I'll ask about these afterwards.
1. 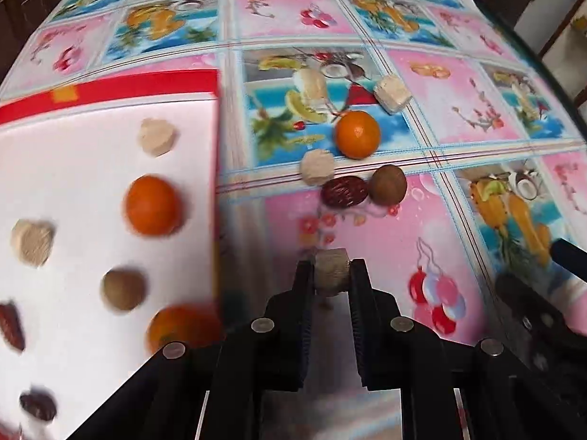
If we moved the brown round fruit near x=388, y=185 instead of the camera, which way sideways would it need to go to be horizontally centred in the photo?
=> left
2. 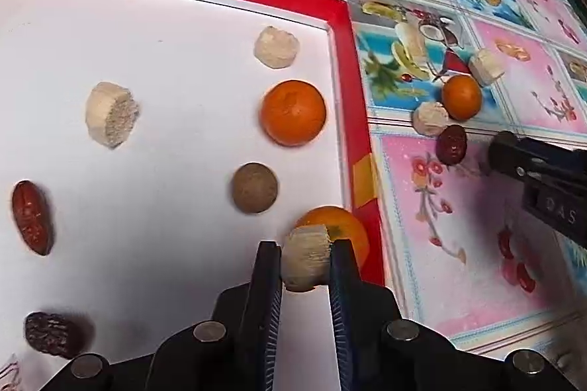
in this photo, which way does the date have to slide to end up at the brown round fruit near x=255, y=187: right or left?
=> right
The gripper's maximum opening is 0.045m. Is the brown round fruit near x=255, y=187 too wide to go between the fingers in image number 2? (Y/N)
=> N
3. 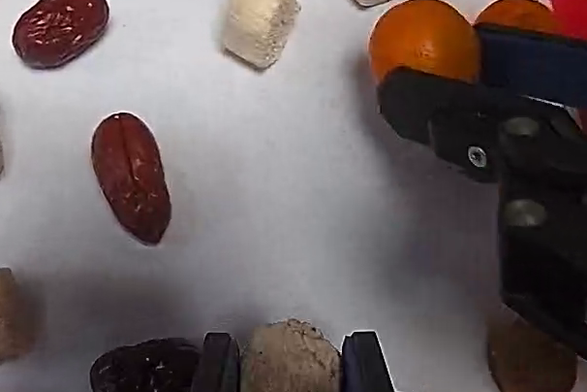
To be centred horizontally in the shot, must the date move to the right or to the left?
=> right
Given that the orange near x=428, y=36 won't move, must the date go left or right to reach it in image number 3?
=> right
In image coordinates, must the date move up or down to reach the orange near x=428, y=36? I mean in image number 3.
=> up
